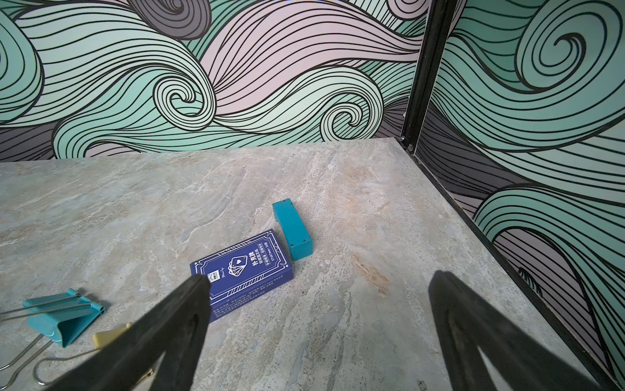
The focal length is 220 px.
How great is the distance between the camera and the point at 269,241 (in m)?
0.257

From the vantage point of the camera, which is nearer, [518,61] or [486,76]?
[518,61]

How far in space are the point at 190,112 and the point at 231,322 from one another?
40.1 cm

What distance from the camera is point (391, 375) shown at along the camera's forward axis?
176 millimetres

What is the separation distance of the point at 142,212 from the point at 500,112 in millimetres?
533

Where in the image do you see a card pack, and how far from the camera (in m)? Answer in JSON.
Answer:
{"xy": [242, 270], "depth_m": 0.226}

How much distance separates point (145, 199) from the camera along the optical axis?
0.362 metres

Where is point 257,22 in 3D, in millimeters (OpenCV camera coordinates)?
(-105, -275, 380)

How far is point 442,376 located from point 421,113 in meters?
0.416

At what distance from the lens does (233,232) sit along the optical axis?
30.3 cm

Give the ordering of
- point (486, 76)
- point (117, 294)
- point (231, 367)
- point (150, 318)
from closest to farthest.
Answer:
point (150, 318)
point (231, 367)
point (117, 294)
point (486, 76)

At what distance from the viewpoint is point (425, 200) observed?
36.1cm

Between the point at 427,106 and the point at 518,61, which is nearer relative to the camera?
the point at 518,61

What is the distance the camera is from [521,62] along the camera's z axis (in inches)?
10.46

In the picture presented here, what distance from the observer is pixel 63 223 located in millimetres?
317

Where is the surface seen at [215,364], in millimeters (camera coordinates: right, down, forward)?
(-85, 132, 182)

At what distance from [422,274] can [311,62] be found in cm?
38.8

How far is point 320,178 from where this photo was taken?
1.341ft
